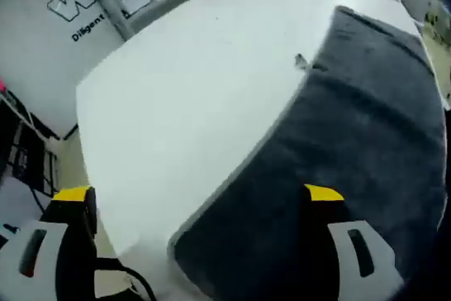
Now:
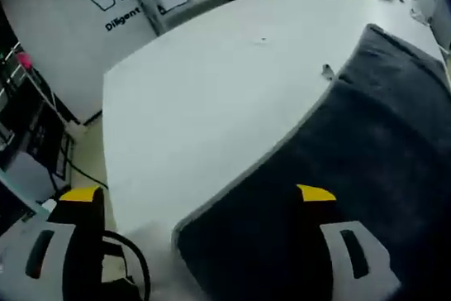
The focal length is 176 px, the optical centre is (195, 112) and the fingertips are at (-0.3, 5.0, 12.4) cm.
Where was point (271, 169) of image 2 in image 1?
[255, 171]
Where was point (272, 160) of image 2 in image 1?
[254, 162]
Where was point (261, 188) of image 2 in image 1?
[246, 192]
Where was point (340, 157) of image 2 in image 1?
[321, 150]
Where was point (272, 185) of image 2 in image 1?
[257, 187]
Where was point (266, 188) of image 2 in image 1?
[251, 191]
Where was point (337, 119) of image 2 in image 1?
[316, 111]
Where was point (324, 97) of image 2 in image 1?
[300, 89]
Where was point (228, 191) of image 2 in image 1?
[215, 199]
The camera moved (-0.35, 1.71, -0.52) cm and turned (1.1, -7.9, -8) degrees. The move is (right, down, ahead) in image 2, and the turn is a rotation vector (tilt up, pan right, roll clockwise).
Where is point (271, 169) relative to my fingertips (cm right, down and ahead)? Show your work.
Same point in image 1: (255, 171)
Lens distortion: large, but it mostly cancels out here
Without the rotation = (255, 171) rotated by (-1.1, 7.9, 8) degrees = (274, 188)
Parallax in y = 188 − 169 = 19 px
Pixels from centre = 188 − 112 = 76 px
Depth = (focal length × move down − pixels from centre × move ahead) ÷ parallax = (176 × 1.71 − 76 × (-0.52)) ÷ 19 = (300.96 − (-39.52)) ÷ 19 = 340.48 ÷ 19 = 17.9 cm
Right of the camera ≈ 8.6 cm
Down from the camera ≈ 6.5 cm
From the fingertips = (right, down, depth) − fingertips = (8.6, 6.5, 17.9) − (-0.3, 5.0, 12.4) = (8.9, 1.5, 5.5) cm
Between the fingers? no
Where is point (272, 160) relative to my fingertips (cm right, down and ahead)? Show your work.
Same point in image 1: (254, 162)
Lens distortion: too large to triangulate
Depth ≈ 19.2 cm
Right of the camera ≈ 9.2 cm
Down from the camera ≈ 5.8 cm
From the fingertips = (right, down, depth) − fingertips = (9.2, 5.8, 19.2) − (-0.3, 5.0, 12.4) = (9.5, 0.8, 6.8) cm
Between the fingers? no
